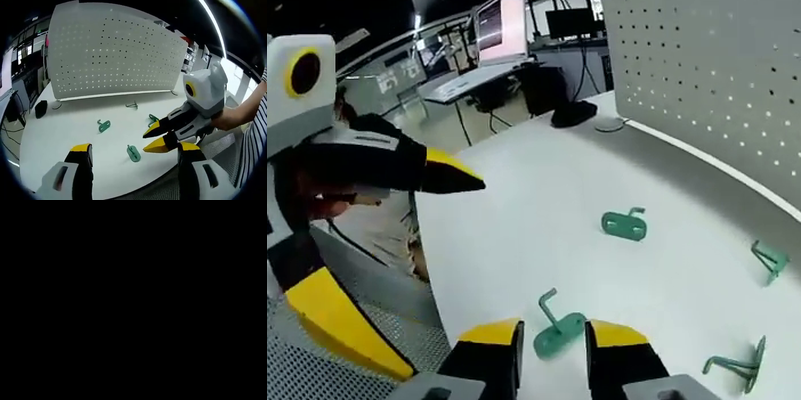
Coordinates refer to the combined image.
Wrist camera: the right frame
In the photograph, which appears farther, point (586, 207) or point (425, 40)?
point (425, 40)

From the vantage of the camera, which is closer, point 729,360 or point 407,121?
point 729,360

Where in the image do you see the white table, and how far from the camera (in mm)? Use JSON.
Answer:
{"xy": [513, 246], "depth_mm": 246}

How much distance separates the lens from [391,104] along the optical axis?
14.564 feet

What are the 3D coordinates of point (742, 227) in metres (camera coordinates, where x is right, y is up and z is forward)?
(0.215, -0.027, 0.180)

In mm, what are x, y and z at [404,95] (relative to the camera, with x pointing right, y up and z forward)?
(-2948, 2370, 4515)

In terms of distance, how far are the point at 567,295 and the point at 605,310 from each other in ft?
0.113

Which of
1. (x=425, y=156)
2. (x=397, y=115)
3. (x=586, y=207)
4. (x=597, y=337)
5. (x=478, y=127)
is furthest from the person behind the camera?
(x=397, y=115)

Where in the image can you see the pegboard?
[743,65]

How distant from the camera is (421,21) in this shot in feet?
12.421

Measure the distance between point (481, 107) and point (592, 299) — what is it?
3.700m

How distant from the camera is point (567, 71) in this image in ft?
7.300

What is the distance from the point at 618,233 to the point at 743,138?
0.200 m

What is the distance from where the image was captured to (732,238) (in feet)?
0.578

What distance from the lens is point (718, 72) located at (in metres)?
0.190

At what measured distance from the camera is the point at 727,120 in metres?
0.212

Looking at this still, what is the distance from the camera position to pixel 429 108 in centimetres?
377.6

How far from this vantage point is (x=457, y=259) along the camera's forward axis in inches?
9.91

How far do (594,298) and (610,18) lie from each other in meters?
0.390
